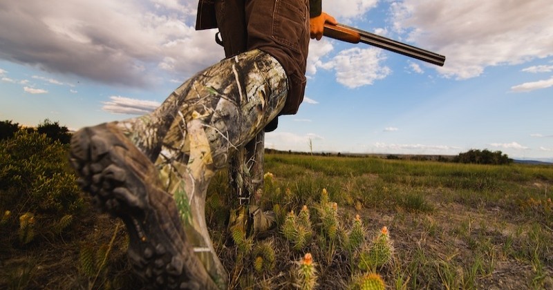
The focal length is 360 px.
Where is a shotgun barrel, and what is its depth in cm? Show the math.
Position in the image: (381, 43)
Endpoints: (325, 27), (444, 61)
Size in the image = √((444 − 325)² + (61 − 27)²) = 124 px
Physical size ≈ 67.4 cm
Distance = focal length × physical size ÷ size in the image = 360 × 67.4 ÷ 124 = 195.7 cm
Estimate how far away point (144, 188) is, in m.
0.569
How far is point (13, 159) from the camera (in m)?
1.133
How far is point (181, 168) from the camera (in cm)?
63.2
